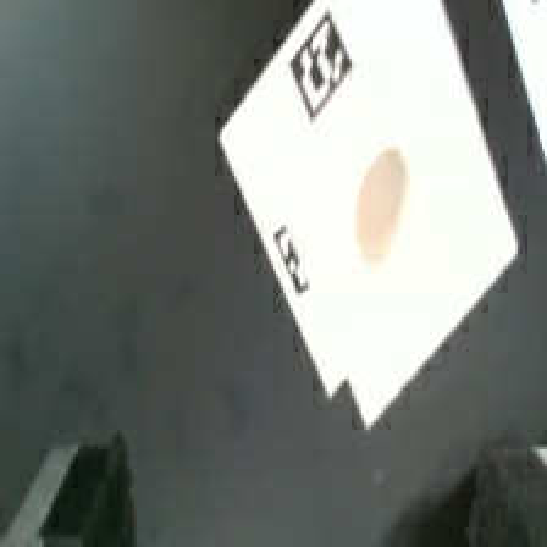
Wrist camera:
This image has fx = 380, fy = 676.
<question>Are the camera and the round hollow at (x=379, y=203) less than 240 mm apart? Return a boolean.</question>
<answer>true</answer>
<question>Distance, the round hollow at (x=379, y=203) to the spot at pixel (x=181, y=409)? (in millimeters) Answer in a sentence.</question>
<answer>The distance is about 115 mm.</answer>
<question>The spot at pixel (x=238, y=172) — depth? (in millimeters) Answer in a sentence.</question>
<answer>The camera is 181 mm from the spot at pixel (x=238, y=172).</answer>
<question>Can you tell if the spot at pixel (x=181, y=409) is more than 100 mm away from the camera? Return a boolean.</question>
<answer>true</answer>
<question>Could you work out the distance between the spot at pixel (x=147, y=159) and the spot at pixel (x=238, y=172)? (in millimeters) Tell me briefly.</question>
<answer>Straight line: 42 mm.</answer>
<question>What's the depth of the spot at pixel (x=147, y=159) in this frame? (in millimeters) Tell me briefly.</question>
<answer>Approximately 179 mm.</answer>
